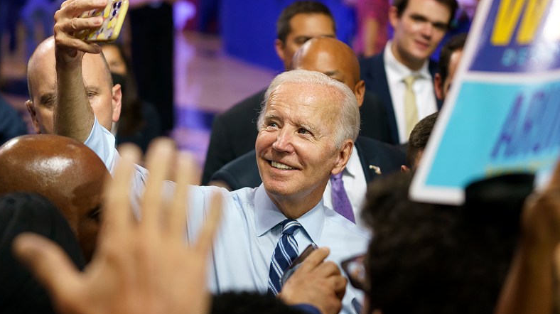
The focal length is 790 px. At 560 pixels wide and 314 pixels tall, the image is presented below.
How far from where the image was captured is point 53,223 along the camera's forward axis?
57.2 inches

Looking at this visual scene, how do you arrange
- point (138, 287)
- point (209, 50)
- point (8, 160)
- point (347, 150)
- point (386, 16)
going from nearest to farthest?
point (138, 287), point (8, 160), point (347, 150), point (386, 16), point (209, 50)

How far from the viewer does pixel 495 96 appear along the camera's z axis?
119 centimetres

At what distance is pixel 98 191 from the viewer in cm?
182

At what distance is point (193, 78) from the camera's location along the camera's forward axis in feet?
38.3

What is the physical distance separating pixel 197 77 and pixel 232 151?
816 cm

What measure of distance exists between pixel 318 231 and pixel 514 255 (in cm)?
139

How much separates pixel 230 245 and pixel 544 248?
1533 mm

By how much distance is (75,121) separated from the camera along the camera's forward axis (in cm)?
234

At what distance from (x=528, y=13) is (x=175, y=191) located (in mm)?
624

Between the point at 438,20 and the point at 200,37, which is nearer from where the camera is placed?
the point at 438,20

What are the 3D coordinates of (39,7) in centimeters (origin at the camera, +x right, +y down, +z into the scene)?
(-353, -220, 1154)

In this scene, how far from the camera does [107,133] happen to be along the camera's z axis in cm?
257

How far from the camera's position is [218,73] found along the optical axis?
39.8ft

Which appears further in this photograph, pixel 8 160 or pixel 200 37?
pixel 200 37

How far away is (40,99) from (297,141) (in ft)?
3.01

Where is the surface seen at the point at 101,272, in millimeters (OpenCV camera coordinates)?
(-223, 145, 988)

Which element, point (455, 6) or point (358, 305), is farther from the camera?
point (455, 6)

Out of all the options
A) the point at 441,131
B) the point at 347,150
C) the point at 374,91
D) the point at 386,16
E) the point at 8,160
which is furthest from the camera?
the point at 386,16

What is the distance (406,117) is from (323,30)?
73 centimetres

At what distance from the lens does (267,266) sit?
246 cm

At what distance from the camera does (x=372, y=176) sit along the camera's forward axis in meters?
3.31

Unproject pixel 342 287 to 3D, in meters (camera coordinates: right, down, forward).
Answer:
(0.14, 0.29, 1.76)
